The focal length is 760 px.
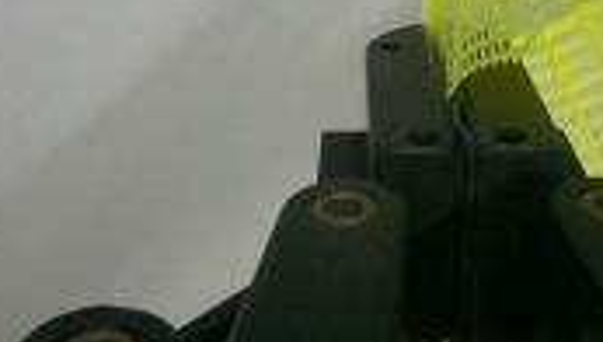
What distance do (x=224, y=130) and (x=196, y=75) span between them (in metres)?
0.015

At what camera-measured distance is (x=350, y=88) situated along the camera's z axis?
0.601ft

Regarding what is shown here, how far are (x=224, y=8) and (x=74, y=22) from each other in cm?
3.5

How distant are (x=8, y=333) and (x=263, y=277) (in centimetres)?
13.4

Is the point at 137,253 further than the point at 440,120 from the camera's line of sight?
Yes

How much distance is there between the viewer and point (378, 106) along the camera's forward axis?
0.097 m

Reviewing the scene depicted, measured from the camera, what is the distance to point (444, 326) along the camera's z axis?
92 mm

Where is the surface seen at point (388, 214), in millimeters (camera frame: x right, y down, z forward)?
(9, 5, 80)

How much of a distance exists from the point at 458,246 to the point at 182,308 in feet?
0.354

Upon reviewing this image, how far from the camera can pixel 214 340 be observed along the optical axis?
7.6cm

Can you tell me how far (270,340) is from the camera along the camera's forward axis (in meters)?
0.063

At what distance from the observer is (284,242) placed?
7.6cm

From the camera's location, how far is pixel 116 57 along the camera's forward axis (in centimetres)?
18.4

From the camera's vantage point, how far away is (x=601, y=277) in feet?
0.220

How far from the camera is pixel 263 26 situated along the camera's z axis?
0.601ft

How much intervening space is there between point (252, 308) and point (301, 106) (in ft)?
0.393

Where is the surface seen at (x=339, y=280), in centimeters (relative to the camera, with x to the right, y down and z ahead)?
(0.4, 1.0, 7.0)

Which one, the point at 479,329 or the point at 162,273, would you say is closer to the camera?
the point at 479,329

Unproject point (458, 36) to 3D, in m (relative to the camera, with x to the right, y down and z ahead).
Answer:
(0.023, -0.020, 0.107)

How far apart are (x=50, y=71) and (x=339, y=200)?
12.2 centimetres
